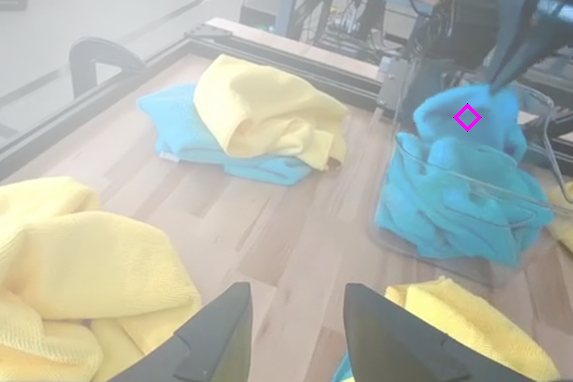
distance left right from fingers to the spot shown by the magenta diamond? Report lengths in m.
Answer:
right 0.197 meters
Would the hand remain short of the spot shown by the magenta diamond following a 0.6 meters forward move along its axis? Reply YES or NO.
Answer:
NO
